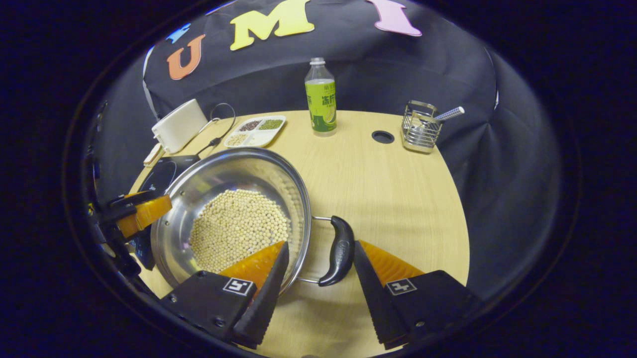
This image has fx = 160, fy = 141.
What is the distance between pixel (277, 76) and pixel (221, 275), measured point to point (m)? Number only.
0.666
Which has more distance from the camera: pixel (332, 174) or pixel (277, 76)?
pixel (277, 76)
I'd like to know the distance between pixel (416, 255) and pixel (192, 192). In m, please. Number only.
0.389
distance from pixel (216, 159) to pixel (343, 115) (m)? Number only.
0.382
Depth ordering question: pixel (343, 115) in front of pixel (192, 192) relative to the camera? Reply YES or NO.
NO
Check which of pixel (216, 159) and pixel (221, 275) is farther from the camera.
pixel (216, 159)
